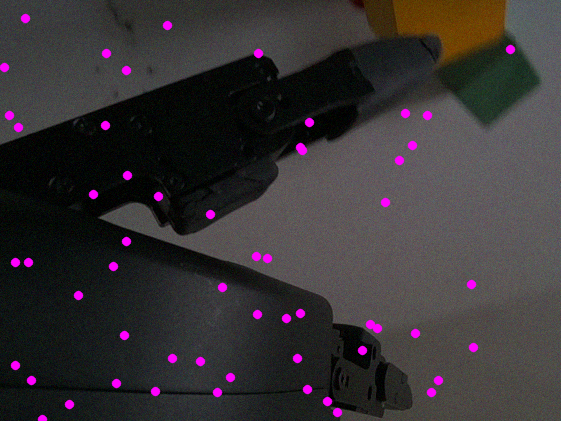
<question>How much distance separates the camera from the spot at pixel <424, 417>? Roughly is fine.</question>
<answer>53 cm</answer>
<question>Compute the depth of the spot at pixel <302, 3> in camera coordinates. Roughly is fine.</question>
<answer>24 cm</answer>
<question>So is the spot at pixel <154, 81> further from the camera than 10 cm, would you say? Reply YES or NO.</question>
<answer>YES</answer>
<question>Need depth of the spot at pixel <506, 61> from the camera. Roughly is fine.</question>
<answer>23 cm</answer>
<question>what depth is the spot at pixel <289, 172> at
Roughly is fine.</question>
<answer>35 cm</answer>
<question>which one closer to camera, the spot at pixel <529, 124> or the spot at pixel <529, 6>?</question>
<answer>The spot at pixel <529, 6></answer>
